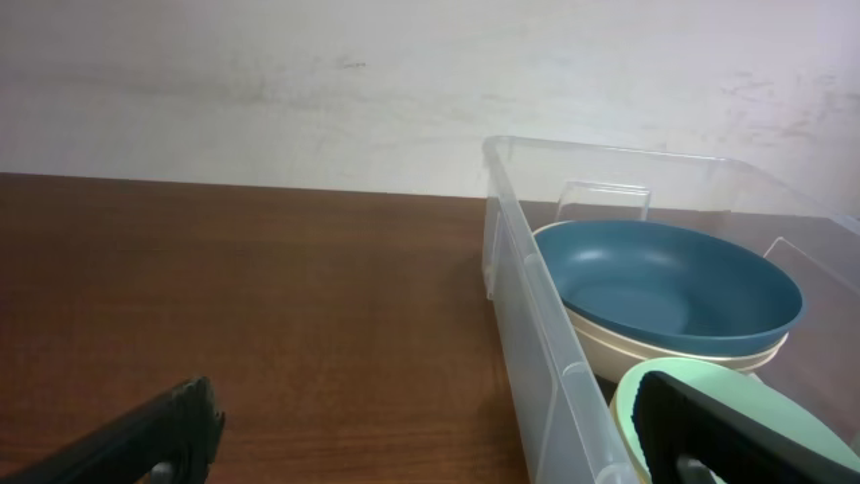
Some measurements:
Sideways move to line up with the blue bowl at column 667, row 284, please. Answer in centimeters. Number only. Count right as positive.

22.5

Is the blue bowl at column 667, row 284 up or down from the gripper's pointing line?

down

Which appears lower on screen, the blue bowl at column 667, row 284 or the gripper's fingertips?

the gripper's fingertips

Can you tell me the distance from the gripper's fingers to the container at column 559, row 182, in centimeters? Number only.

40.3

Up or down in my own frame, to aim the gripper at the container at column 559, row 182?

down

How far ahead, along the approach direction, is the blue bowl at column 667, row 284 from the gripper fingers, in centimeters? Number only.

28.6

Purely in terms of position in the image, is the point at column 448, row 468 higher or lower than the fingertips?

lower

